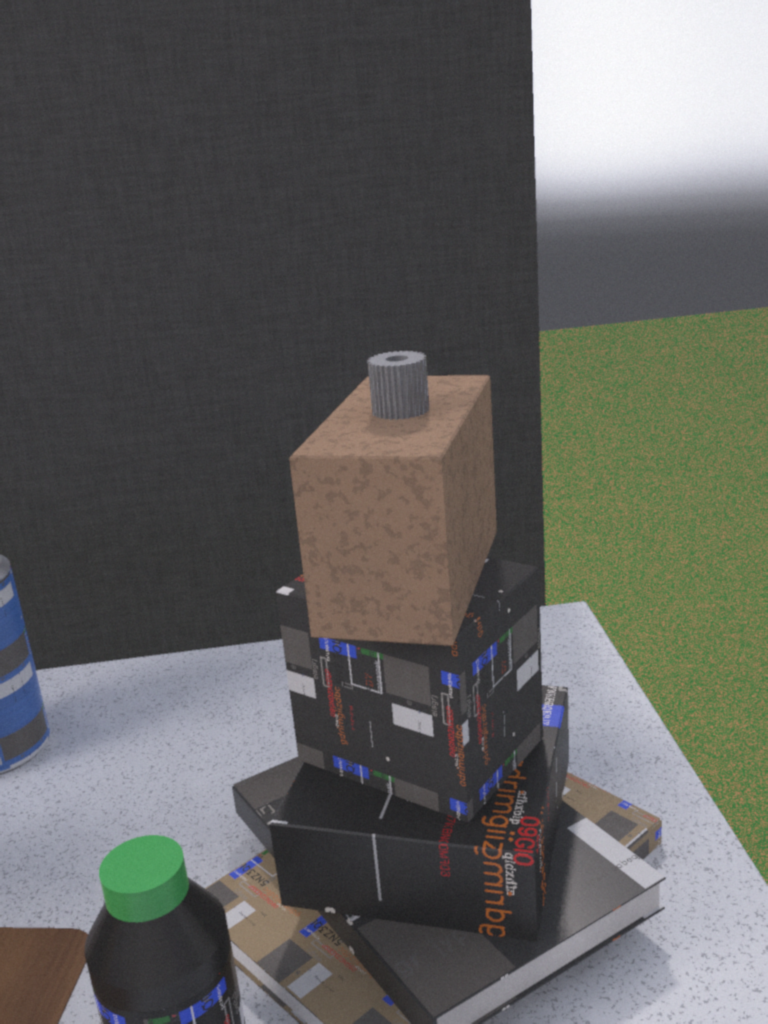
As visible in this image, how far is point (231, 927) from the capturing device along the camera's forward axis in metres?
0.467

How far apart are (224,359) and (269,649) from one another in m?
0.239

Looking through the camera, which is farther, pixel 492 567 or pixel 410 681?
pixel 492 567

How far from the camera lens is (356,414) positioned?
41.0 cm

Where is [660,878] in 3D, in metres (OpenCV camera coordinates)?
(0.119, 0.158, 0.449)

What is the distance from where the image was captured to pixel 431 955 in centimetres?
42.0

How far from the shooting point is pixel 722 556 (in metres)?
2.606

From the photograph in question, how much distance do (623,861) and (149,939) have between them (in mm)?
210

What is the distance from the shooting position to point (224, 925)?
1.268 feet

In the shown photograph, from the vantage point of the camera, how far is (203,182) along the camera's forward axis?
76.9 cm

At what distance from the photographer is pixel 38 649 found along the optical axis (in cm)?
89.5

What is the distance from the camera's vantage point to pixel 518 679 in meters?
0.441

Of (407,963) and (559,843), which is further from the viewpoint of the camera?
(559,843)

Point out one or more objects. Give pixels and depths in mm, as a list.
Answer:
- box [423,697]: 412 mm

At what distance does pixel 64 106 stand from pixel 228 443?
0.274m

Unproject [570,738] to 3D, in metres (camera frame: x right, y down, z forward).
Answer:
(0.107, 0.130, 0.602)

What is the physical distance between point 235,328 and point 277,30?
21.5cm

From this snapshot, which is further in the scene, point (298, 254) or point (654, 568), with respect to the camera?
point (654, 568)
